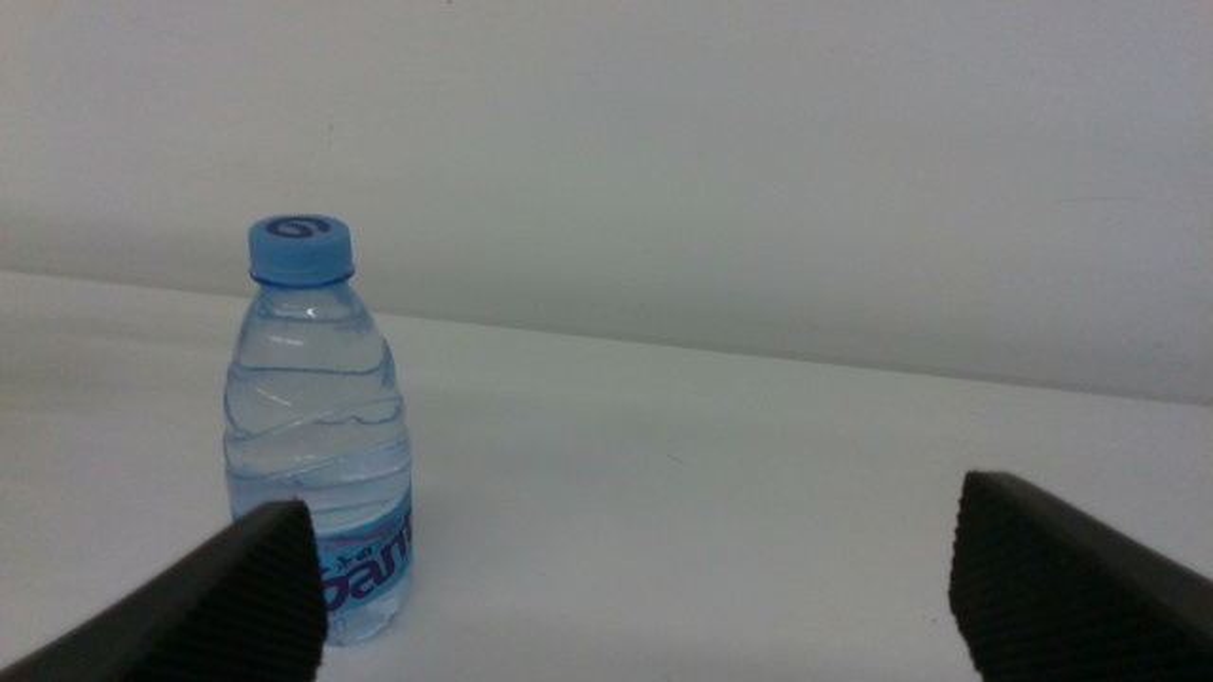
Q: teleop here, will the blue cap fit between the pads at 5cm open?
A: yes
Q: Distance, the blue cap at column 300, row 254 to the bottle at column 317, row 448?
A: approximately 6.7cm
